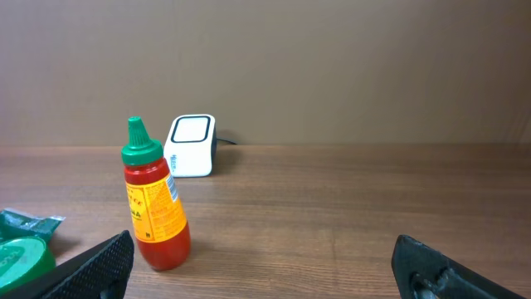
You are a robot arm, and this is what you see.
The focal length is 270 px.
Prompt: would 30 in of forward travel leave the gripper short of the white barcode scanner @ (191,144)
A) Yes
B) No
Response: B)

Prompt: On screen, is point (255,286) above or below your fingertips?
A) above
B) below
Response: B)

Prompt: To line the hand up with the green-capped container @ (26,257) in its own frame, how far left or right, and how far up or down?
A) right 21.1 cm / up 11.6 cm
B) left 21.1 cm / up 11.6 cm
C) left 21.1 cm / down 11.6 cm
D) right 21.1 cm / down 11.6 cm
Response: C)

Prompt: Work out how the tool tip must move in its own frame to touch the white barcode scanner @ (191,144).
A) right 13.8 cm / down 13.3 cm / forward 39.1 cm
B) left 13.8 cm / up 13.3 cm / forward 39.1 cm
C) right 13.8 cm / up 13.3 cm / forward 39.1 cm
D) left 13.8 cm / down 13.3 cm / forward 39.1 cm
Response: D)

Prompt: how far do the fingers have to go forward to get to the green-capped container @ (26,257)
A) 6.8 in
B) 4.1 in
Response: B)

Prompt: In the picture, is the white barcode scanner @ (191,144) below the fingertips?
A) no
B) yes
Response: A)

